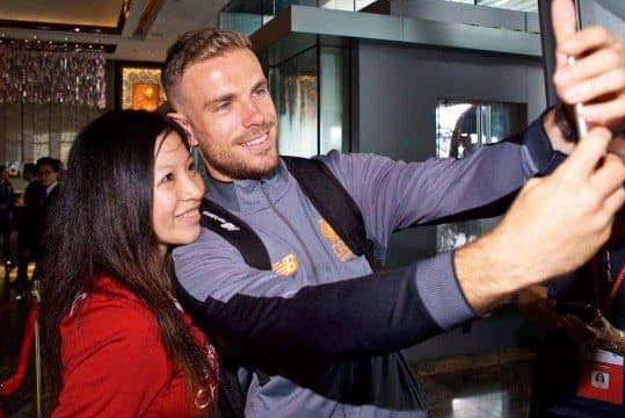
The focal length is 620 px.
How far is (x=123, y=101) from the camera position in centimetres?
1671

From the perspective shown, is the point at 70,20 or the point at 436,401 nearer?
the point at 436,401

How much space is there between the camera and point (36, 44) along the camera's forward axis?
1349cm

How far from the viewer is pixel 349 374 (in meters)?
1.52

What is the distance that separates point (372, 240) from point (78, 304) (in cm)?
77

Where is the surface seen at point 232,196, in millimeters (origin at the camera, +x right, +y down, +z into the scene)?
(-208, -32, 1602)

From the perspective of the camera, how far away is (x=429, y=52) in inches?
219

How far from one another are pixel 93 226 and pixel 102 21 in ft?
42.0

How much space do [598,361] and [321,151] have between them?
13.1 ft

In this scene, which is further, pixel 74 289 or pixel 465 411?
pixel 465 411

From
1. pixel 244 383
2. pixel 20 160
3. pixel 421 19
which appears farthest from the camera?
pixel 20 160

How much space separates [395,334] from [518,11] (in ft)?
19.9

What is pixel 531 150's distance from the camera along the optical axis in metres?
1.20

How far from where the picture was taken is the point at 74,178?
1.66 meters

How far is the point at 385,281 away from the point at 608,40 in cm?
42

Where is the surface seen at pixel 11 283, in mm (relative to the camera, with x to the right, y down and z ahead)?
(-4375, 1085, 8987)

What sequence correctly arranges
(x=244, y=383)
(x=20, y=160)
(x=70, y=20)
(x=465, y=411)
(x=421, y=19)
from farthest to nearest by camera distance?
(x=20, y=160) > (x=70, y=20) > (x=421, y=19) > (x=465, y=411) > (x=244, y=383)

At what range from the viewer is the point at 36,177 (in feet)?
25.2

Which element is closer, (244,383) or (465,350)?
(244,383)

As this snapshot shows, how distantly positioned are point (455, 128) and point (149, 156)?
452 cm

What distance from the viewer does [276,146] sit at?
1.71 metres

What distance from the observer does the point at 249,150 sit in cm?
164

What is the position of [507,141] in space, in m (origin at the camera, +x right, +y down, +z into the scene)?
(0.41, -0.14, 1.28)
